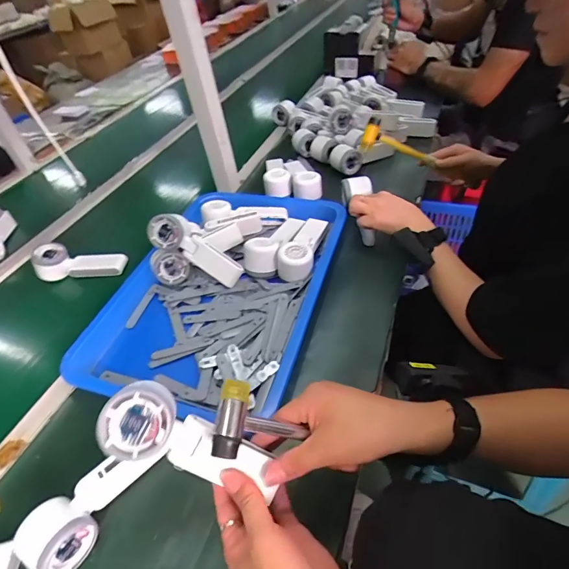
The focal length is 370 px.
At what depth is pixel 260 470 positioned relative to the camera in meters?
0.327

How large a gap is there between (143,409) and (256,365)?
8.76 inches

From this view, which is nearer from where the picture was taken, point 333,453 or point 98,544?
point 333,453

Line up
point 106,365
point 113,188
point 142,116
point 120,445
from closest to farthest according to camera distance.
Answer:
point 120,445, point 106,365, point 113,188, point 142,116

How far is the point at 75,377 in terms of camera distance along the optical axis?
1.664ft

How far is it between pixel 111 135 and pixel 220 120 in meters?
0.870

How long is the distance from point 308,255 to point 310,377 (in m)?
0.196

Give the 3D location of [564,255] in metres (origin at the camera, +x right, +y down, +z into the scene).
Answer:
(0.340, -0.036, 0.446)

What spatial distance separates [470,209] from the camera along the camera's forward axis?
1276 mm

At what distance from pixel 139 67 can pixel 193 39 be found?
1779 millimetres

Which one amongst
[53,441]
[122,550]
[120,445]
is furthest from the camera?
[53,441]

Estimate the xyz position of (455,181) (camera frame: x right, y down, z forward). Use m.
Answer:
(0.346, -0.208, 0.743)

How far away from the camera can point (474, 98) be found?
1.075 m

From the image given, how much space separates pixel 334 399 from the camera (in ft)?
1.085

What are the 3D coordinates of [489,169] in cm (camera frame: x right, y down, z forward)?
(39.1, -21.9, 70.3)

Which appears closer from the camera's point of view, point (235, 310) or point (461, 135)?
point (235, 310)

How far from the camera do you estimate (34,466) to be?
457 mm

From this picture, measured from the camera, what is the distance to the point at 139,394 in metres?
0.305

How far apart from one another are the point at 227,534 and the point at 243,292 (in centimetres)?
36.1

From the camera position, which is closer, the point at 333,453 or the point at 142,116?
the point at 333,453

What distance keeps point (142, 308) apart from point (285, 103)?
0.805 meters

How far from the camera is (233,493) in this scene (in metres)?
0.314

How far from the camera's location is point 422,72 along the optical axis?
1.192 metres
